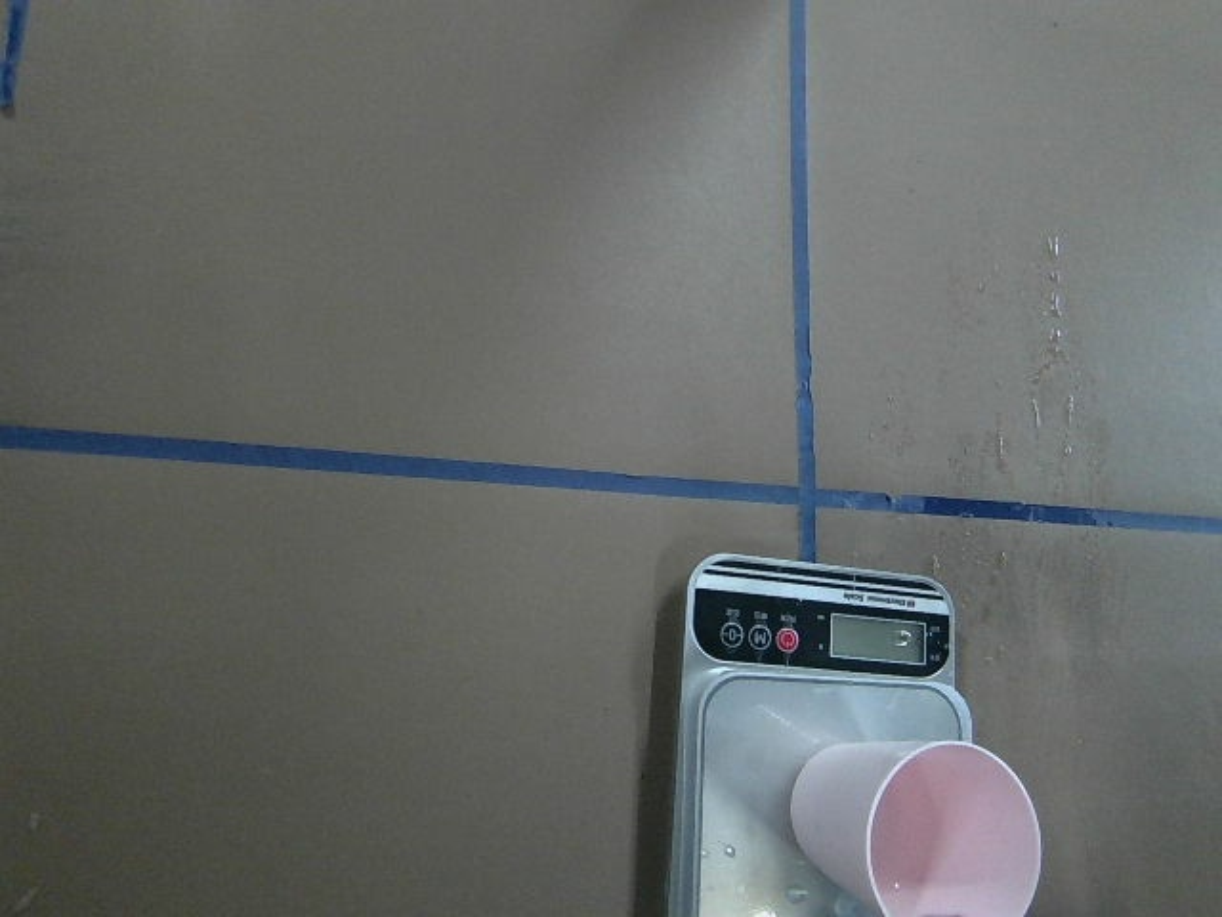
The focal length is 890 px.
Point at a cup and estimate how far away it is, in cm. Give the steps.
Pixel: (923, 830)
Endpoints: (795, 829), (1037, 829)
Size in pixels = 1037 - 795 = 242 px
Actual size ≈ 9.8 cm
Distance = focal length × actual size / size in pixels = 890 × 9.8 / 242 = 36.0 cm
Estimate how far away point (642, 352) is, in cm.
46.3
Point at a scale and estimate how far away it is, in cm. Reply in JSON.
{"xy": [808, 658], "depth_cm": 43.9}
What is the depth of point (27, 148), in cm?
39.9
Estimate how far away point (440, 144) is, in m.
0.452
